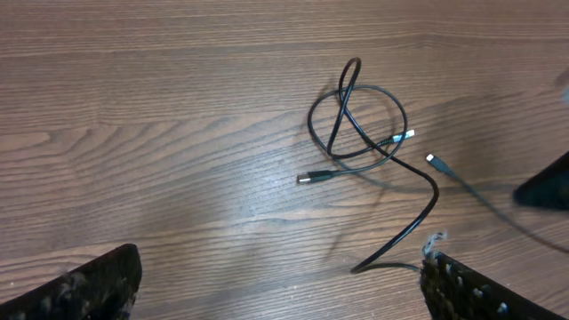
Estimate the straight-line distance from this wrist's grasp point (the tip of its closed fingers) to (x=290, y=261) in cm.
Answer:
24.4

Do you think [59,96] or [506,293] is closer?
[506,293]

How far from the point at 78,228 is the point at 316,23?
0.372 metres

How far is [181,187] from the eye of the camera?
1.041ft

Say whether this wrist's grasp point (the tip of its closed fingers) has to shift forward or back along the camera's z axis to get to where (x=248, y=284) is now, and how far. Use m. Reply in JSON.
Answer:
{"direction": "forward", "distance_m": 0.217}

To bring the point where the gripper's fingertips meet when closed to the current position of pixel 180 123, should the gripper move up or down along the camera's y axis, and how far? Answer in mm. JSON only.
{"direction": "up", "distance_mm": 76}

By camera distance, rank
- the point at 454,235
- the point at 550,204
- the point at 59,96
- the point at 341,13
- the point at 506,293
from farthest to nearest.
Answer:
the point at 341,13, the point at 454,235, the point at 59,96, the point at 550,204, the point at 506,293

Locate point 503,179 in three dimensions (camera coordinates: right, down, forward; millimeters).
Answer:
(308, 26, 404)

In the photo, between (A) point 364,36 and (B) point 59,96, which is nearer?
(B) point 59,96

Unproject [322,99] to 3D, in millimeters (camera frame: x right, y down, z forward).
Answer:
(47, -79, 372)

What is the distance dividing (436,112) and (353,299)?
0.273 metres

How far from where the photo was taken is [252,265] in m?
0.317

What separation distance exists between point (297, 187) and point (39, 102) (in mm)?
294

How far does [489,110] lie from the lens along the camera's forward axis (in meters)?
0.422

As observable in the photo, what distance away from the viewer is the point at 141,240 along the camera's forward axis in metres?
0.299

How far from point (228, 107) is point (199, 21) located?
0.385 feet

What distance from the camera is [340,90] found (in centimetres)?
37.5

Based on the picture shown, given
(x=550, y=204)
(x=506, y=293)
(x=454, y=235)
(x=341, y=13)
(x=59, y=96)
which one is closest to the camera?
(x=506, y=293)

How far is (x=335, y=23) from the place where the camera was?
0.398m

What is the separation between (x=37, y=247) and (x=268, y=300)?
23.6 cm

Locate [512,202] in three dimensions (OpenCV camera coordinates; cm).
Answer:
(31.8, 5.8, 40.0)

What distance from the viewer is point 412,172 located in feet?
1.239

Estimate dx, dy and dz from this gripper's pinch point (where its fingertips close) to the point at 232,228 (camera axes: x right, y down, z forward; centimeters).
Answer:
(-5.8, 4.1, 22.4)

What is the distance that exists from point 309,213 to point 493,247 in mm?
257

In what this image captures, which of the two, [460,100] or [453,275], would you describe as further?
[460,100]

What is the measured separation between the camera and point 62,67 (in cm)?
31.6

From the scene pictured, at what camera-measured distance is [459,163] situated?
0.395 meters
